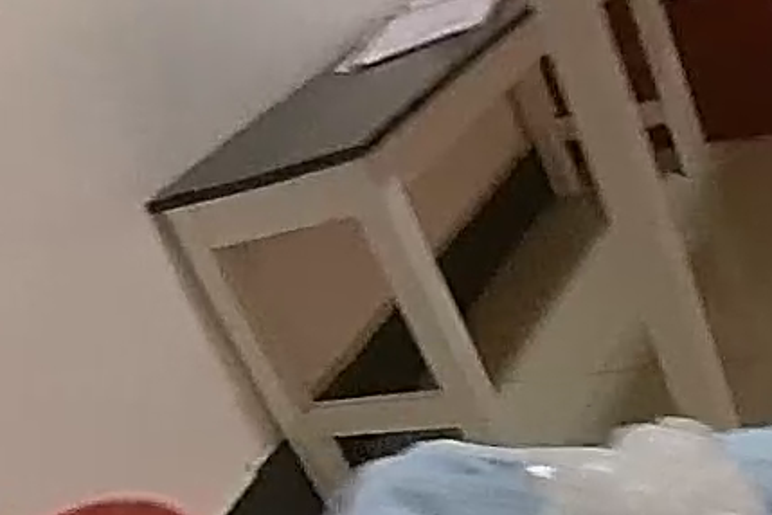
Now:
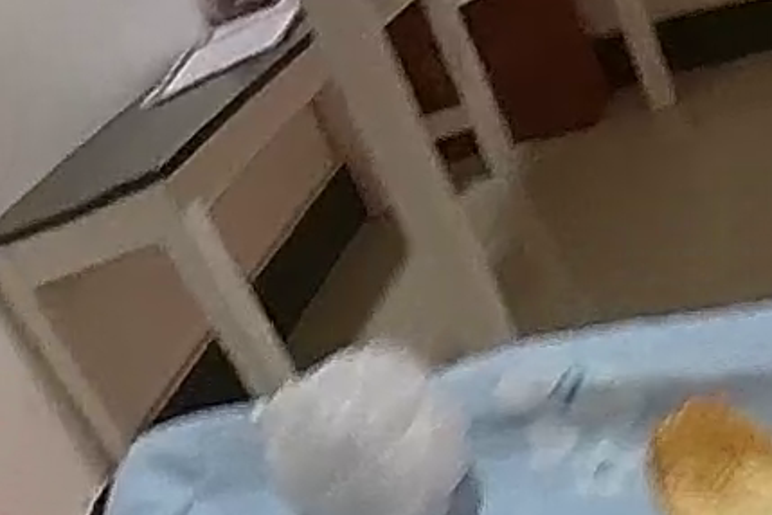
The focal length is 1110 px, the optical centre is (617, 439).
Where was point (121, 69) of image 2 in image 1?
[314, 31]
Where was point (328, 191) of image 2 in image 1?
[515, 172]
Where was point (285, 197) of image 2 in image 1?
[474, 174]
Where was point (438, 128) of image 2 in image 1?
[644, 124]
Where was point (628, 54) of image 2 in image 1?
out of view
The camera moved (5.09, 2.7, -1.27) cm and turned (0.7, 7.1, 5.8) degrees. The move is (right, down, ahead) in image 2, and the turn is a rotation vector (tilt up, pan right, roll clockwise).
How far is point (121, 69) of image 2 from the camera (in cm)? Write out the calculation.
Match in image 1: (314, 31)
Lens distortion: too large to triangulate
Depth ~ 137.4 cm
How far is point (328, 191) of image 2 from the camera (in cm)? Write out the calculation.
Match in image 1: (515, 172)
Lens distortion: too large to triangulate
Depth ~ 185.2 cm
